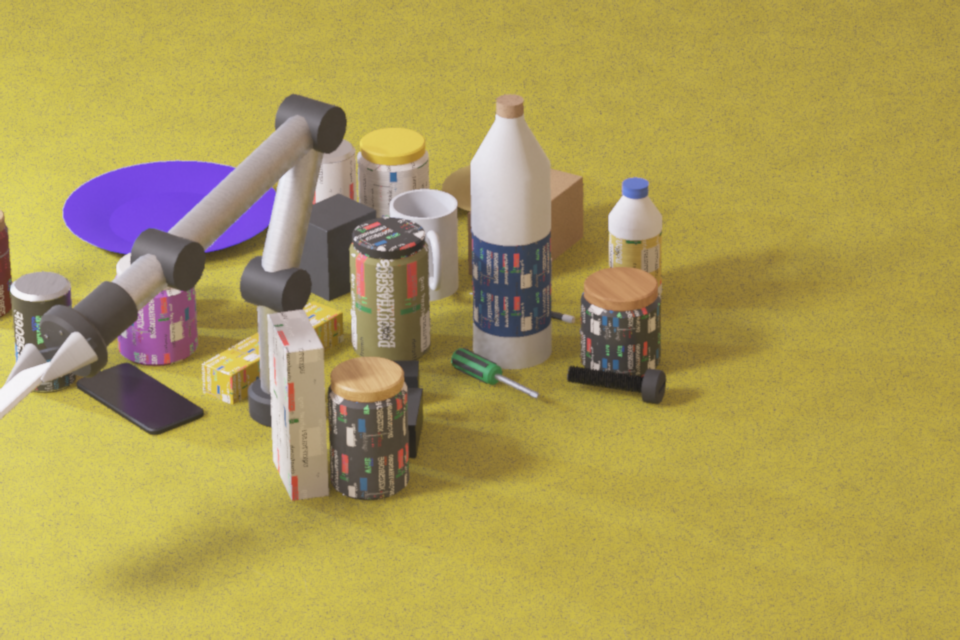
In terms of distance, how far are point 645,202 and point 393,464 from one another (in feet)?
1.77

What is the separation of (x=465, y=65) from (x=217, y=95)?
0.33m

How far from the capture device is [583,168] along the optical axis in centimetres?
507.5

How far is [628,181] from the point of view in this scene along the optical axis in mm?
4717

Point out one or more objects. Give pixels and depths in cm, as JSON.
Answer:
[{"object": "box", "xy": [298, 404], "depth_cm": 431.5}]

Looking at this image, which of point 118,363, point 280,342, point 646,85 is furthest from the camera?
point 646,85

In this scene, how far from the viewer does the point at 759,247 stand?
487.8 centimetres

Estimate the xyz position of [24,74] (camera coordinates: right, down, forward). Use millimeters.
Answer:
(-590, -318, 5345)

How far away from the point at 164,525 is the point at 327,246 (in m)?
0.53

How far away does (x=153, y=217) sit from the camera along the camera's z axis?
4961mm

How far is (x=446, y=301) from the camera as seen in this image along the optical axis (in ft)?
15.64

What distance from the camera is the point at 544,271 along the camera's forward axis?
458.3 cm

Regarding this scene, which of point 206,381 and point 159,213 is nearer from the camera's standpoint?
point 206,381

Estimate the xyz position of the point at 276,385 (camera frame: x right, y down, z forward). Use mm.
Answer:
(-215, 69, 4363)

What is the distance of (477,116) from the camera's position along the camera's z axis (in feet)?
17.10

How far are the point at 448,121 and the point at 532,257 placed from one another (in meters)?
0.67

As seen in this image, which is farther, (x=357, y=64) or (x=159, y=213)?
(x=357, y=64)

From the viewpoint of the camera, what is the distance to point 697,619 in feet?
13.61
